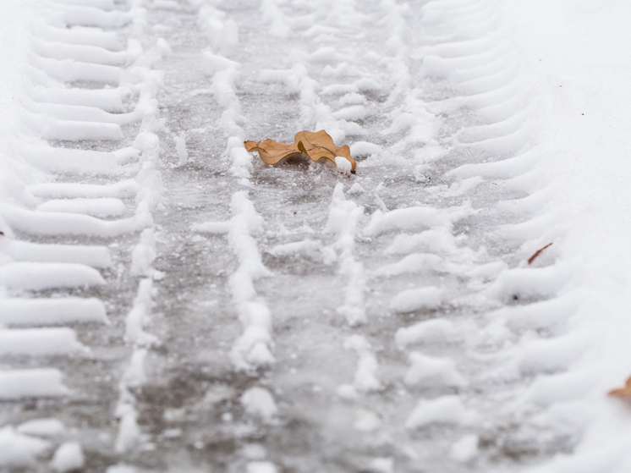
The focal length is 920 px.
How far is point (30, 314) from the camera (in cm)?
61.5
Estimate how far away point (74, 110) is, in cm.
82.5
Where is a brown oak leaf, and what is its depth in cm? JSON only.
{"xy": [302, 146], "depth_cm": 78.2}
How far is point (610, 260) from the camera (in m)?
0.628
